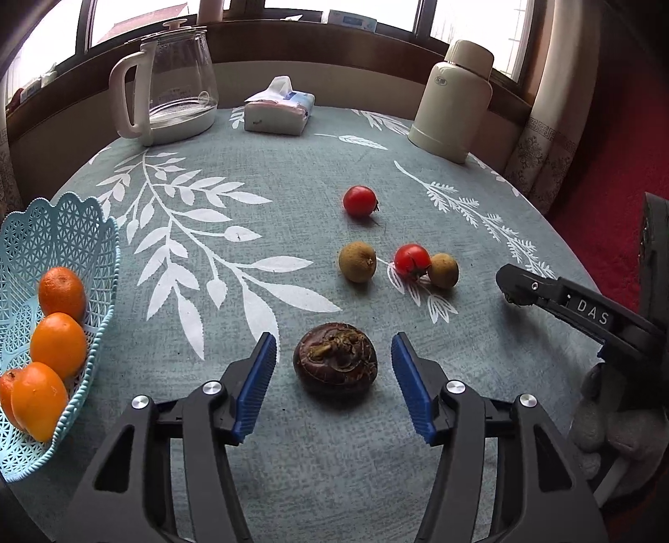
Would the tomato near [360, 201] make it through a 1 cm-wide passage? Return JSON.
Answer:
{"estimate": false}
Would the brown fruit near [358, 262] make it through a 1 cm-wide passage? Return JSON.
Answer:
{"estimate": false}
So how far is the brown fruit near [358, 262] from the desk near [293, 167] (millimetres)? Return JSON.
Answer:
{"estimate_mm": 160}
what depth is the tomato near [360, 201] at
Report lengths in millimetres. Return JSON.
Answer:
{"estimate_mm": 217}
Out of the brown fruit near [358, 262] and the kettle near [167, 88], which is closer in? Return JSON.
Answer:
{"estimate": "brown fruit"}
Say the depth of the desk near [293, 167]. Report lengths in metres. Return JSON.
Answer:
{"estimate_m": 0.264}
